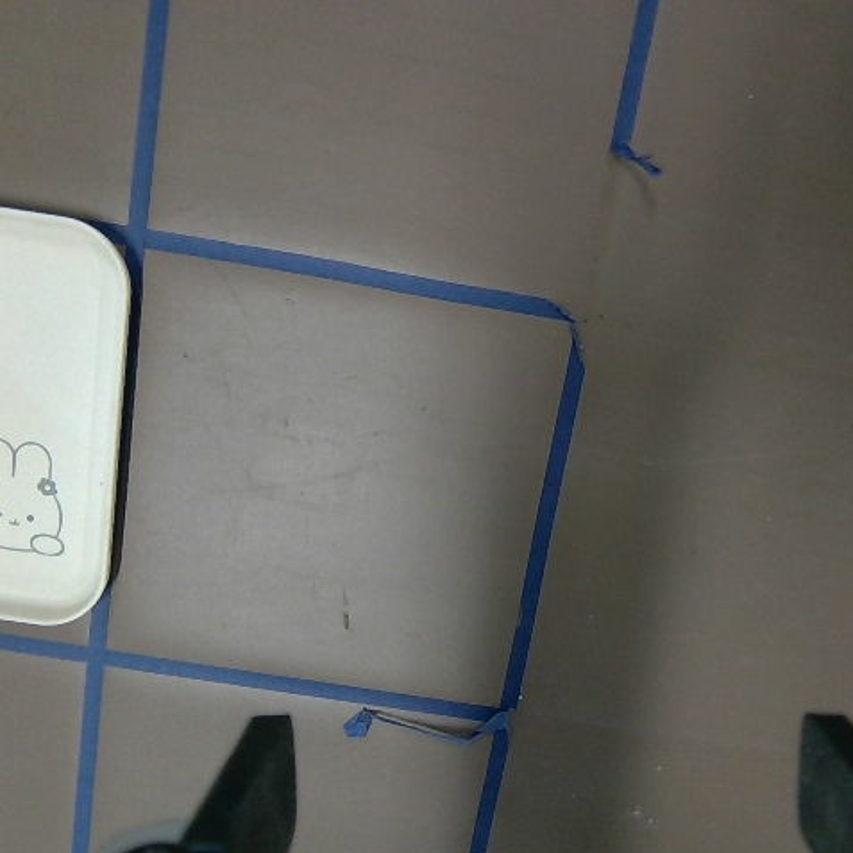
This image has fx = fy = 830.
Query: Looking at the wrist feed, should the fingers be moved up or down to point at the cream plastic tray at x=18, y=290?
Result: Up, as the camera sees it.
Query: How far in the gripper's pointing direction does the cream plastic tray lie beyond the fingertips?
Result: It's 28.8 cm.
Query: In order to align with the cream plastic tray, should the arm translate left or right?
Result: Left!
